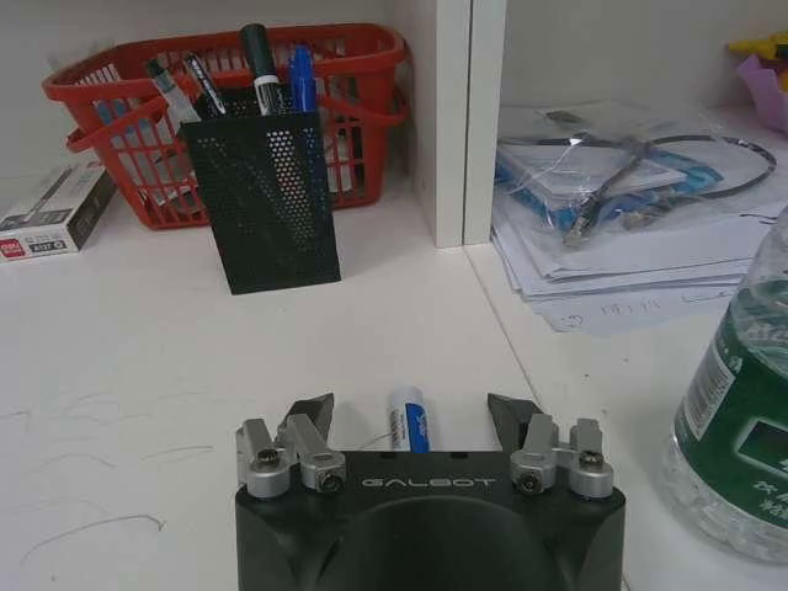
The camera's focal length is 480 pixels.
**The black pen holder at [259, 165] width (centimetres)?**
The physical width of the black pen holder at [259, 165] comes out to 7.0 centimetres.

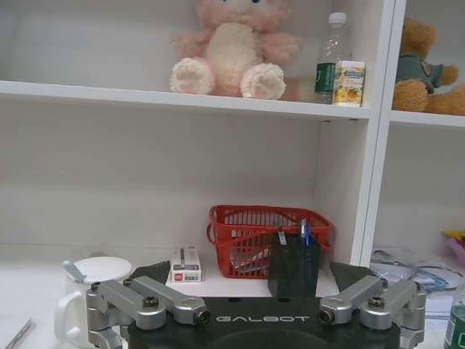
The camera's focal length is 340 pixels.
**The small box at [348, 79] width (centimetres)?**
The physical width of the small box at [348, 79] comes out to 4.9 centimetres.

